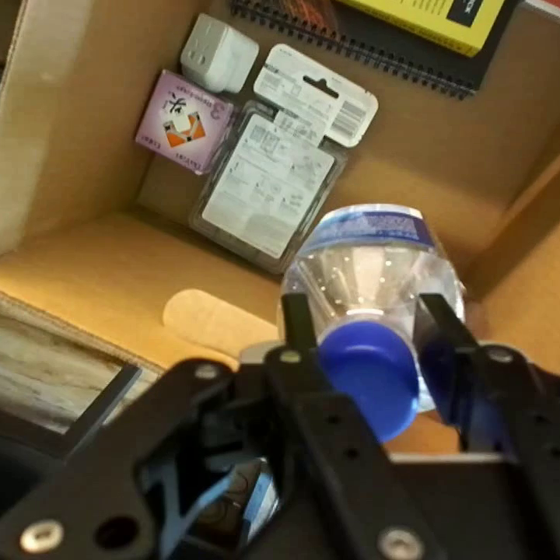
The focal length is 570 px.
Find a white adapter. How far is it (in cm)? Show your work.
Pixel: (220, 51)
Endpoints: (187, 42), (249, 71)
Apparent size = sqrt((249 - 187)^2 + (71 - 42)^2) = 68 px
Actual size ≈ 5.6 cm
Distance = focal length * actual size / apparent size = 570 * 5.6 / 68 = 46.9 cm
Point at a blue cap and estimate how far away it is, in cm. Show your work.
Pixel: (365, 356)
Endpoints: (338, 327), (414, 417)
Apparent size = sqrt((414 - 338)^2 + (417 - 327)^2) = 118 px
Actual size ≈ 3.2 cm
Distance = focal length * actual size / apparent size = 570 * 3.2 / 118 = 15.5 cm
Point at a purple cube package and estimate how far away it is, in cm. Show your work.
Pixel: (186, 117)
Endpoints: (147, 104), (222, 141)
Apparent size = sqrt((222 - 147)^2 + (141 - 104)^2) = 84 px
Actual size ≈ 6.5 cm
Distance = focal length * actual size / apparent size = 570 * 6.5 / 84 = 44.1 cm
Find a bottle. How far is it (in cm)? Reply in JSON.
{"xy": [369, 261], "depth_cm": 19.1}
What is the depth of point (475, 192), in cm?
49.6
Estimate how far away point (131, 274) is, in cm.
38.9
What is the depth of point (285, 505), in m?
0.089
